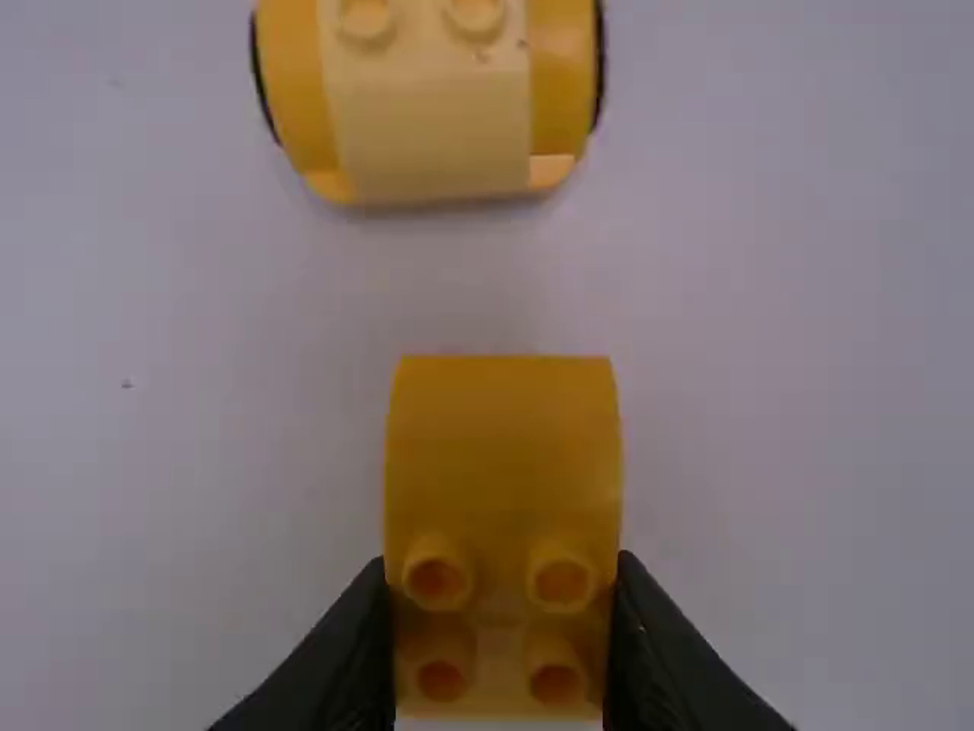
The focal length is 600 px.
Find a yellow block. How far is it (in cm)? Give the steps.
Pixel: (506, 445)
Endpoints: (385, 536), (618, 538)
Apparent size = √((618 − 385)² + (538 − 536)²) = 233 px
True size ≈ 3.2 cm
Depth = focal length × true size / apparent size = 600 × 3.2 / 233 = 8.2 cm
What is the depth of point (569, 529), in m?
0.080
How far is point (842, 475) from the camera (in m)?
0.145
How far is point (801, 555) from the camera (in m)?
0.148
